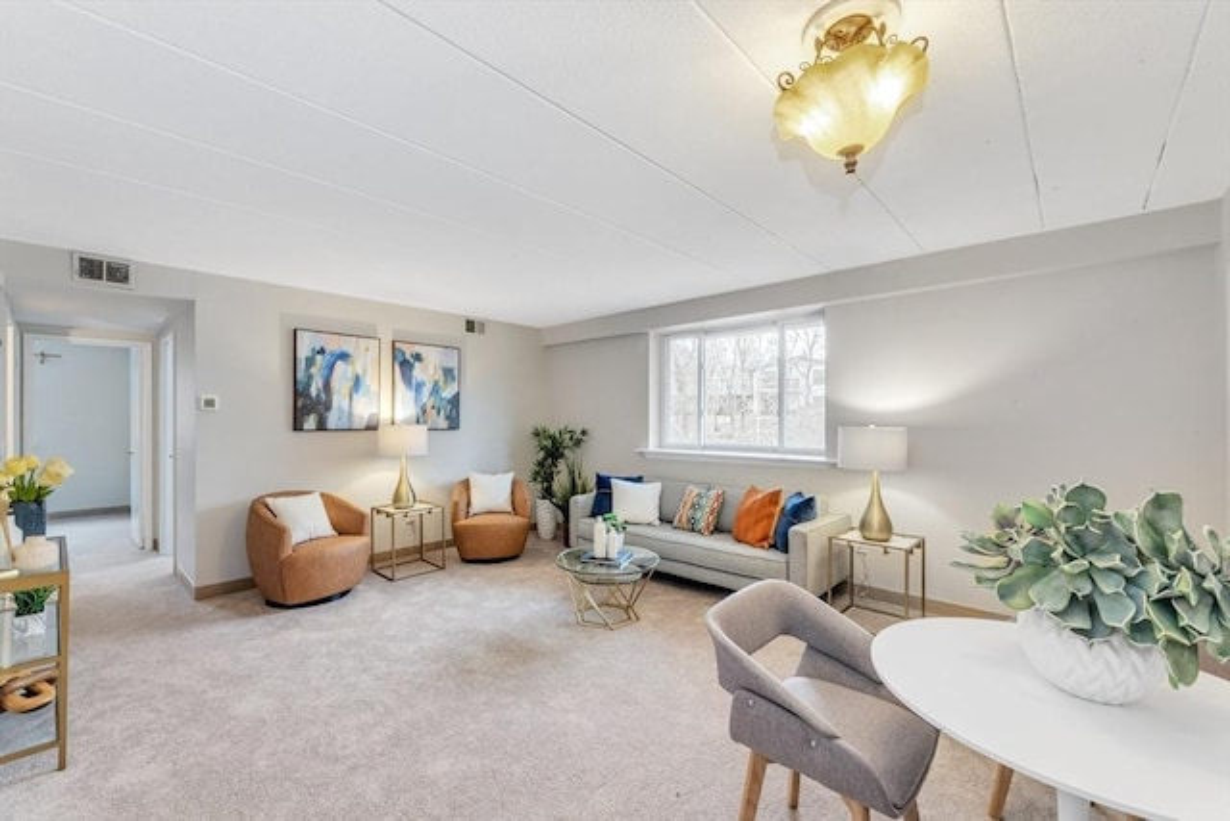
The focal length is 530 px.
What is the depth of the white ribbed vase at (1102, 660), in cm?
115.9
